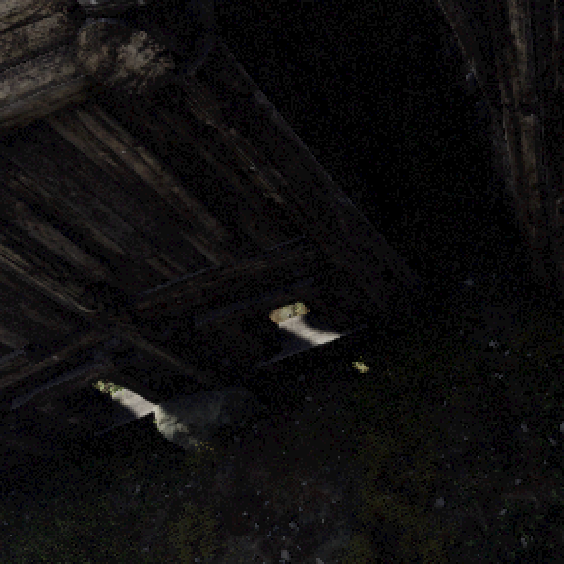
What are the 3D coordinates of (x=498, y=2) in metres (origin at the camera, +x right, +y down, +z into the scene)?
(1.50, -1.93, 4.10)

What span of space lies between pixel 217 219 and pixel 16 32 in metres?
2.03

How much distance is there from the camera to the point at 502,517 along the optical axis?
19.1ft

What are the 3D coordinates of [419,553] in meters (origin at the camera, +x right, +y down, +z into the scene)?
(1.32, 2.54, 5.86)

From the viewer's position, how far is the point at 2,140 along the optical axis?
498cm

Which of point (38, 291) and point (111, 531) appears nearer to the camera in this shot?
point (38, 291)

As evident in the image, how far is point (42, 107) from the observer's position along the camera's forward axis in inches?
183

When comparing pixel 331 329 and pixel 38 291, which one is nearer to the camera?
pixel 38 291

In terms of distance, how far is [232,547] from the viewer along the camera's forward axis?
6932 mm

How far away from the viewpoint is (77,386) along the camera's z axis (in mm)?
7511

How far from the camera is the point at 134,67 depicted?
4.35 metres

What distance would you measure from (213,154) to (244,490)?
394 centimetres

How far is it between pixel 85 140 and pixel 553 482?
5.16 metres

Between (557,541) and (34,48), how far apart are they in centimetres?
583

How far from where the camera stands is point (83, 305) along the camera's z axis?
636 cm

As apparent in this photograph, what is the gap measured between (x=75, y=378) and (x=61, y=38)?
416 centimetres

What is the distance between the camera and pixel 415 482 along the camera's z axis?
247 inches

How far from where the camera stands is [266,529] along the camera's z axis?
22.6 feet

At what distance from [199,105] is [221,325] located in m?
2.80

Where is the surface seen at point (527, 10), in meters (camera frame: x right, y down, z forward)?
(1.68, -1.85, 4.01)
